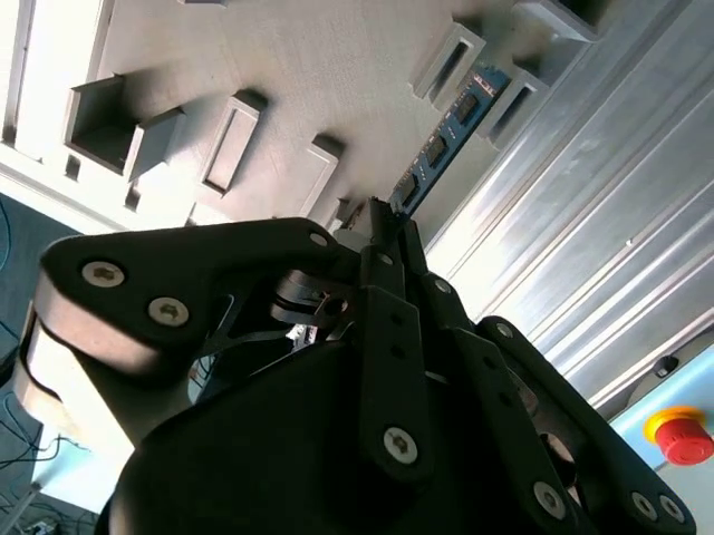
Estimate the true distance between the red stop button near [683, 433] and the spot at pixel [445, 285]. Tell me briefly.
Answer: 23.8 cm
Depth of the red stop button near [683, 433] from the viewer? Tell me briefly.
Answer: About 26.6 cm from the camera.
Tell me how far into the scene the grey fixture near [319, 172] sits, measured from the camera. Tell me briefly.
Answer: About 24.3 cm from the camera.
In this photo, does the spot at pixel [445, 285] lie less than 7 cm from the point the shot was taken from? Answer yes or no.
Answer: no
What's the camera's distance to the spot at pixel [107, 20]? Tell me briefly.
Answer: Approximately 22.6 cm.
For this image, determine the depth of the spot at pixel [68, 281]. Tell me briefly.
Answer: About 7.2 cm from the camera.
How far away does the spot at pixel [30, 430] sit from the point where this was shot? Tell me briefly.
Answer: Maybe 180.3 cm.
